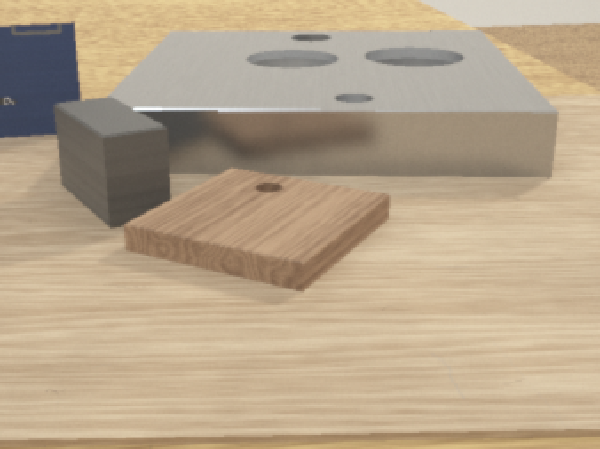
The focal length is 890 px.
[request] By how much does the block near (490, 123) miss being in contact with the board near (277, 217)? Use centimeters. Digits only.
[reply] 2
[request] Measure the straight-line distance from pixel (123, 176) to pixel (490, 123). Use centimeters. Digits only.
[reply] 15
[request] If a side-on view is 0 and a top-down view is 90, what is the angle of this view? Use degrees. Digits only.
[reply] 22
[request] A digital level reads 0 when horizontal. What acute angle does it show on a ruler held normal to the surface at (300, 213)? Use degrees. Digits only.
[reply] 90
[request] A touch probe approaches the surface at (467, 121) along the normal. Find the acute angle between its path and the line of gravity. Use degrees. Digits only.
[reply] 89
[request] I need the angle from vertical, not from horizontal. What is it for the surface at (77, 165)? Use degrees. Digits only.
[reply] 0
